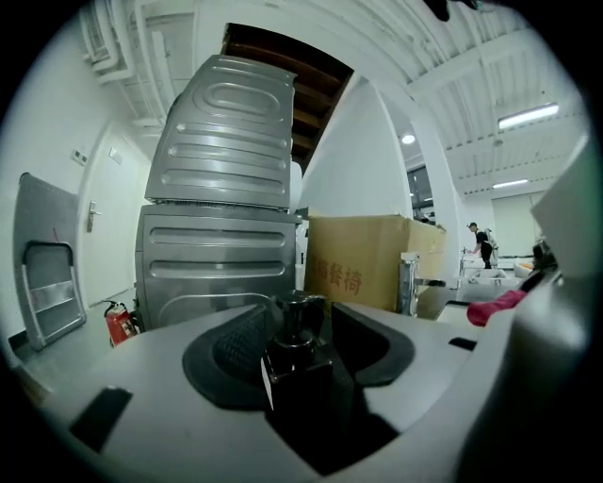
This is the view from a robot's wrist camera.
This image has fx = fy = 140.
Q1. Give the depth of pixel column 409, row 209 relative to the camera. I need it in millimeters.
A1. 818 mm.

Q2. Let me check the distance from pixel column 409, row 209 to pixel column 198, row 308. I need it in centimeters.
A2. approx 121.7 cm

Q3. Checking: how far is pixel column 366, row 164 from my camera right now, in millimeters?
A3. 1091 mm or so.

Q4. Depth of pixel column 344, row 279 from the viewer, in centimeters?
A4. 51.4 cm from the camera.

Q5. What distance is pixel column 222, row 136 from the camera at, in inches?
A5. Its depth is about 15.1 in.

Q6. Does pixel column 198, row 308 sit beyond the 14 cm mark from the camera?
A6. Yes.

